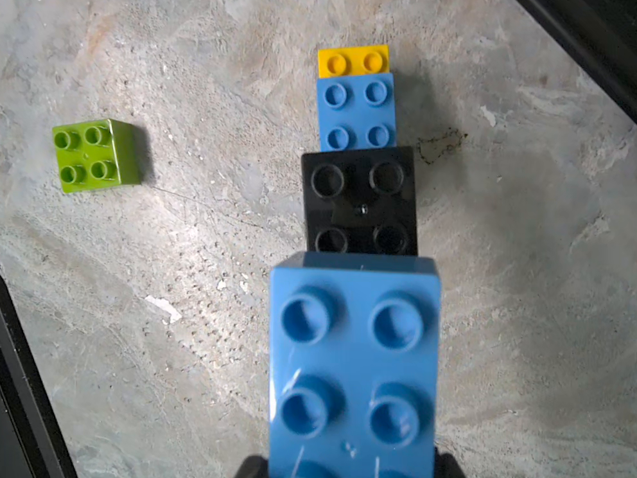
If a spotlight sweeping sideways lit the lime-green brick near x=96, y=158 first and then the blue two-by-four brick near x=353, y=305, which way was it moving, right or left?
right

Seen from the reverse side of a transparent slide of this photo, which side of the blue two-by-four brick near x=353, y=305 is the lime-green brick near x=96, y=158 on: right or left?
right

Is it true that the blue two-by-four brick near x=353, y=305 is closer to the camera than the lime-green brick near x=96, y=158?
yes

